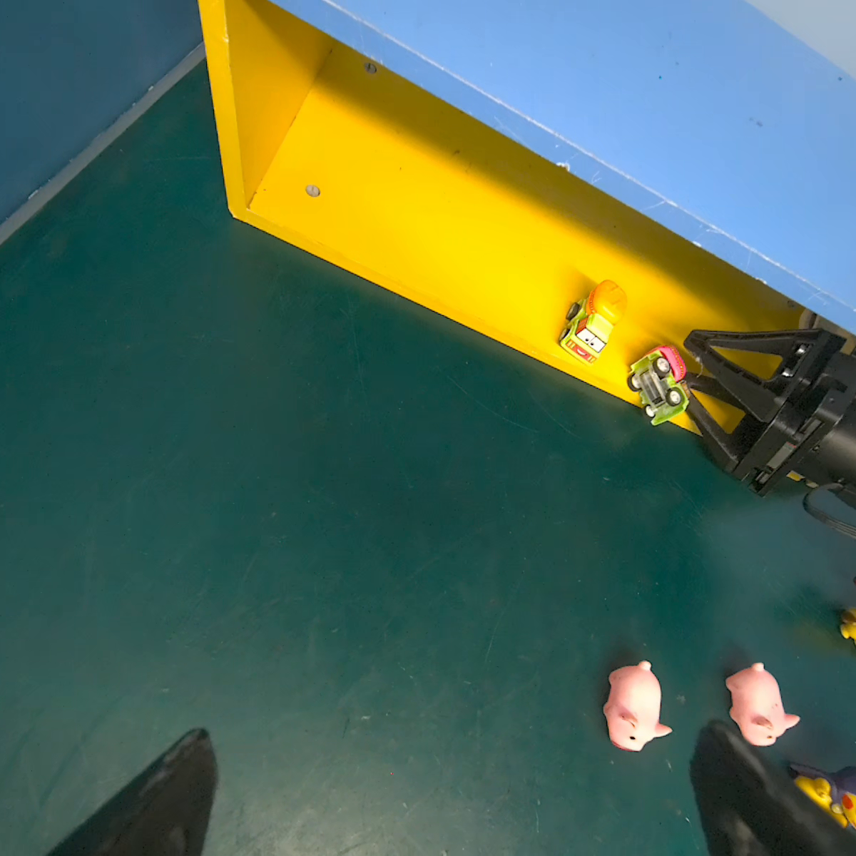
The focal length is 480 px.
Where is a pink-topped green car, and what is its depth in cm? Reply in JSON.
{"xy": [656, 386], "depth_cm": 34.9}
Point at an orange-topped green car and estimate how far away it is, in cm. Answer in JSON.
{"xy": [592, 322], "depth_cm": 32.9}
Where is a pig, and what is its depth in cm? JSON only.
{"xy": [635, 704], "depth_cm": 28.7}
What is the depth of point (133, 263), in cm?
28.7
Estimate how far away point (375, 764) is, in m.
0.26
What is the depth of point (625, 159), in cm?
23.3
